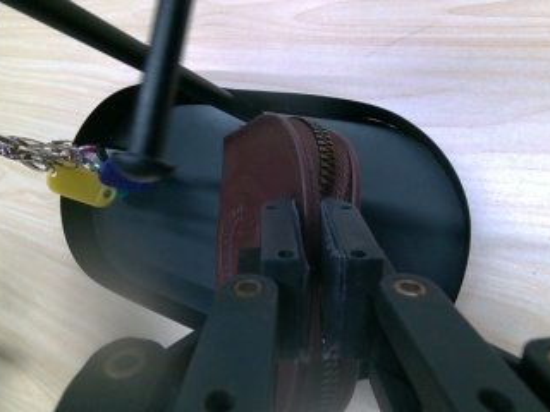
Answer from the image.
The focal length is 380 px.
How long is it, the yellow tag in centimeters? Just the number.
4.5

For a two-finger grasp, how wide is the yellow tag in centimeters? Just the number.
2.1

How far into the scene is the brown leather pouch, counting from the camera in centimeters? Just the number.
12.1

